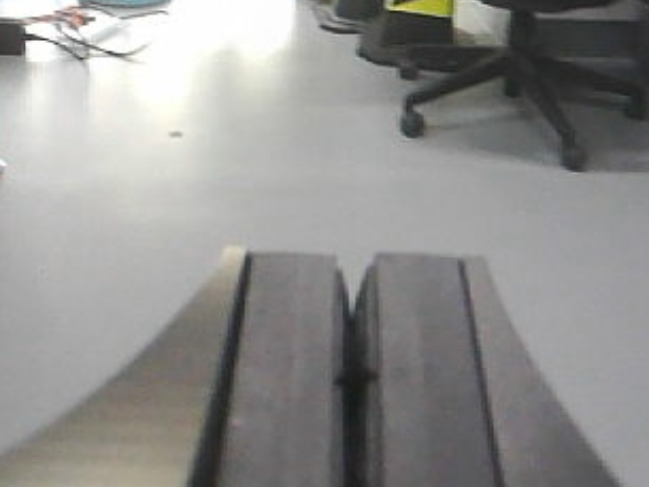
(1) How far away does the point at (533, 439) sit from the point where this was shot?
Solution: 0.09 m
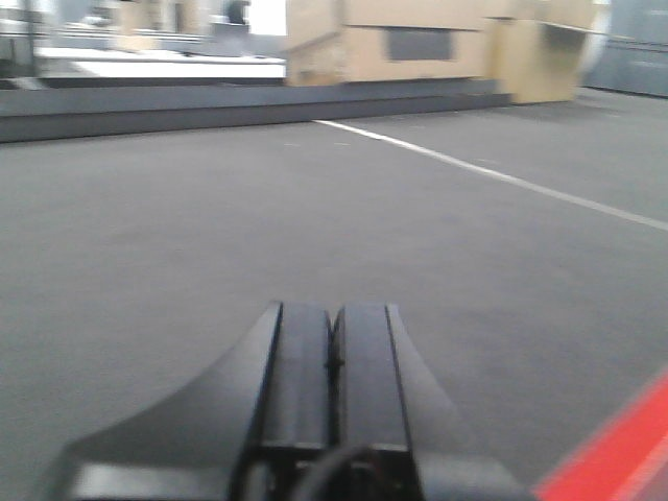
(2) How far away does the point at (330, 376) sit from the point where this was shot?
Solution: 0.10 m
